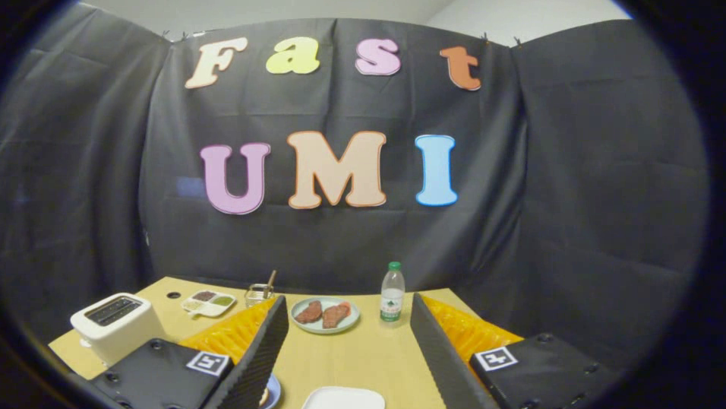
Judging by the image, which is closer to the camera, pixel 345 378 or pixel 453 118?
pixel 345 378

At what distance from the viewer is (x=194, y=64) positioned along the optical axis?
31.11 inches

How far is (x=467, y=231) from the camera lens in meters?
0.920

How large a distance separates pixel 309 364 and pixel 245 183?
0.749 m

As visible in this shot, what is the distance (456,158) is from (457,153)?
2.2cm

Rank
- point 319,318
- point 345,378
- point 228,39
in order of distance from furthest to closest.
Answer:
1. point 228,39
2. point 319,318
3. point 345,378

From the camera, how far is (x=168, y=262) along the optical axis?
848 millimetres

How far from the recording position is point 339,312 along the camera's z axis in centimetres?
68.1

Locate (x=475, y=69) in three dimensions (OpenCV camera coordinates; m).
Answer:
(0.519, -0.703, 0.894)

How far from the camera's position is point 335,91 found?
2.837 feet

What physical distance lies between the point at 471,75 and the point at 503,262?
3.190 feet

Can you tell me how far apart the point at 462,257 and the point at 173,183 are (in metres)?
1.279

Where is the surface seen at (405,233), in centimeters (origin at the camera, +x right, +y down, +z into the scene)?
(16.6, 12.9, 94.5)

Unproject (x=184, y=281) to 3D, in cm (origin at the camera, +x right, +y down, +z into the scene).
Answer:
(-70.1, 35.1, 75.1)

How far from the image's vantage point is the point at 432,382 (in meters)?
0.398

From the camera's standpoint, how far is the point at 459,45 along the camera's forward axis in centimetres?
87.2

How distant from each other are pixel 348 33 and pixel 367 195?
82.3 centimetres

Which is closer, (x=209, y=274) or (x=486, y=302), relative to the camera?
(x=209, y=274)

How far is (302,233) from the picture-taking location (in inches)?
36.05

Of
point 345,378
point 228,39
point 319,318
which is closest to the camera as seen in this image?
point 345,378

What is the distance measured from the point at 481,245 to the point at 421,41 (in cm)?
105.1

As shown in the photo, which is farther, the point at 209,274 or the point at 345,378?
the point at 209,274

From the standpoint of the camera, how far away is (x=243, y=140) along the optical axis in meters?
0.865
